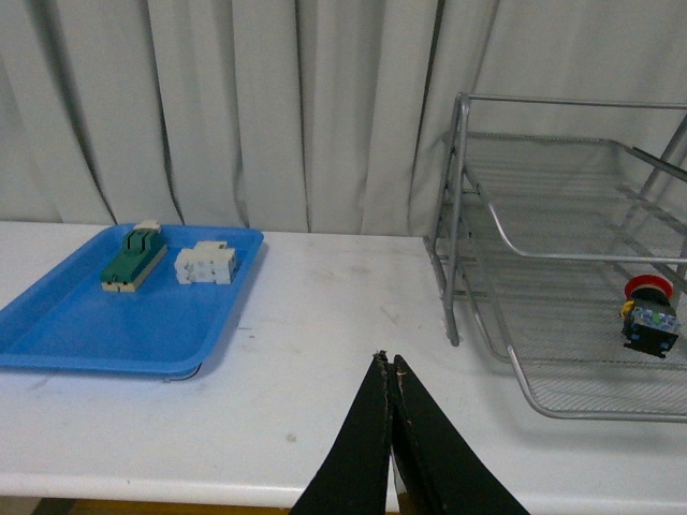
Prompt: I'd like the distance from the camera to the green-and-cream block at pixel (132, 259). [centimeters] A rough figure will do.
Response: 61 centimeters

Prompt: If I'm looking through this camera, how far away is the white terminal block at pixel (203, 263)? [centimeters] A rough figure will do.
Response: 60 centimeters

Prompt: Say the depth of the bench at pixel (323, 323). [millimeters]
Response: 541 millimeters

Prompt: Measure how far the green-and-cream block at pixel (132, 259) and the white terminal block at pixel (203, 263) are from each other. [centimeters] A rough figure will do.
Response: 11 centimeters

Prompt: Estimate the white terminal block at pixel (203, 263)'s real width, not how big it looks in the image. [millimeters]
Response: 83 millimeters

